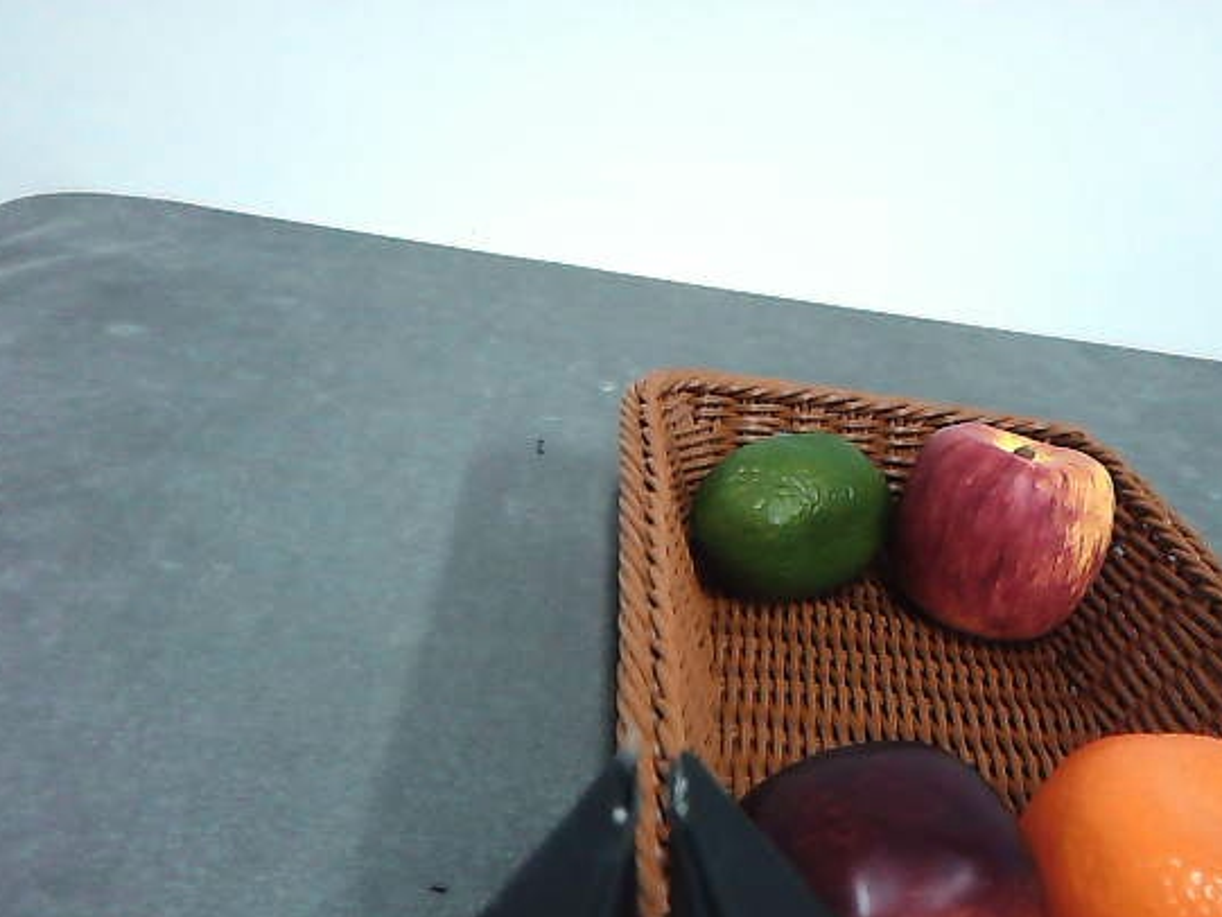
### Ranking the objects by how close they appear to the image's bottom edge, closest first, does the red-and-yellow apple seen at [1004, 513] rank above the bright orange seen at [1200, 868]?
no

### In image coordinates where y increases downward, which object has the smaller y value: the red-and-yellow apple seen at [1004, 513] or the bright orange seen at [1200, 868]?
the red-and-yellow apple

